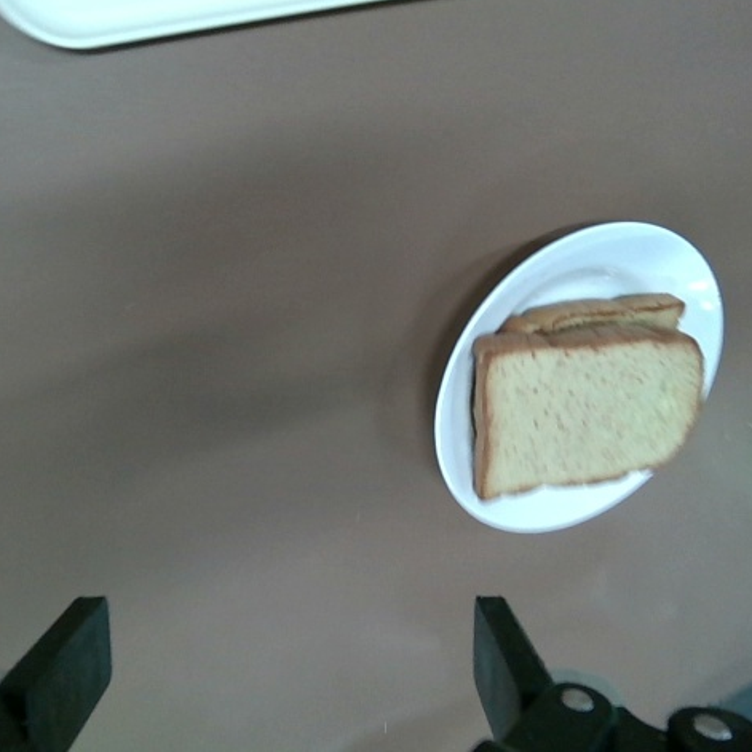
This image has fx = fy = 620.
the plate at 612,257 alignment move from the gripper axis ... Right by 18 centimetres and up by 12 centimetres
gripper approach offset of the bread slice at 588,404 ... 21 centimetres
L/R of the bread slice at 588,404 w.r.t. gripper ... Right
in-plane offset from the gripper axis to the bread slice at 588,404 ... Right by 16 centimetres and up by 3 centimetres
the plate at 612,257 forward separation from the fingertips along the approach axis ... 23 centimetres
